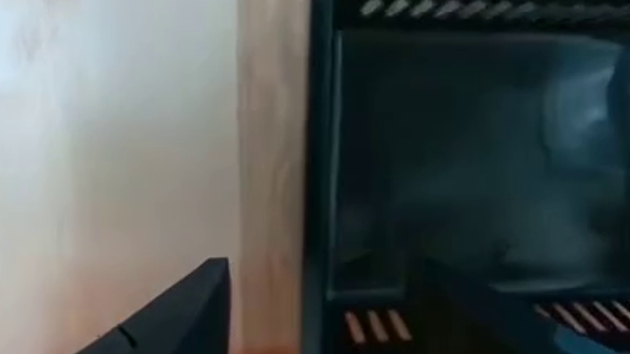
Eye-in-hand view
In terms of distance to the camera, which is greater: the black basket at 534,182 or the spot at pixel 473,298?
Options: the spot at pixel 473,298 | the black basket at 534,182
the black basket at 534,182
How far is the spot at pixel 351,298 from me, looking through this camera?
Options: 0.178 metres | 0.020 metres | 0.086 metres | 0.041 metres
0.178 metres
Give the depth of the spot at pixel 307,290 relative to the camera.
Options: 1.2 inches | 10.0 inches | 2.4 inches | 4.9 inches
4.9 inches
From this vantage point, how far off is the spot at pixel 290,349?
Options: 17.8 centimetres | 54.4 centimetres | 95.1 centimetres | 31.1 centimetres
17.8 centimetres
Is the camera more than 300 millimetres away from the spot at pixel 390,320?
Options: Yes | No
No
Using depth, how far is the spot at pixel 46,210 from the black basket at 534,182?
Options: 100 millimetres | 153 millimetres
153 millimetres
